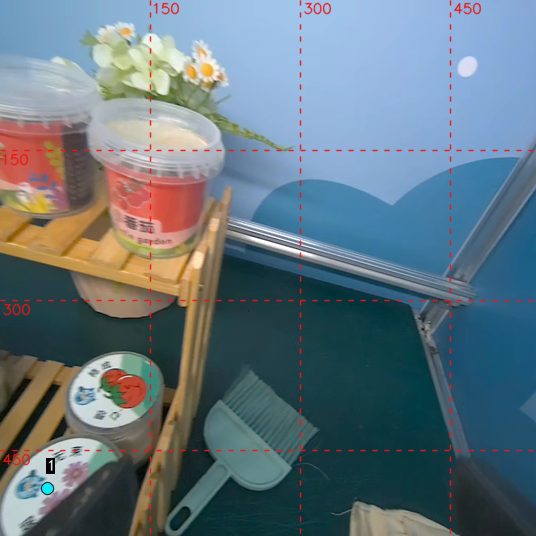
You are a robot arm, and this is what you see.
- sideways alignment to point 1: Left by 186 millimeters
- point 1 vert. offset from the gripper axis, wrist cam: Down by 157 millimeters
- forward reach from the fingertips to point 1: 107 millimeters
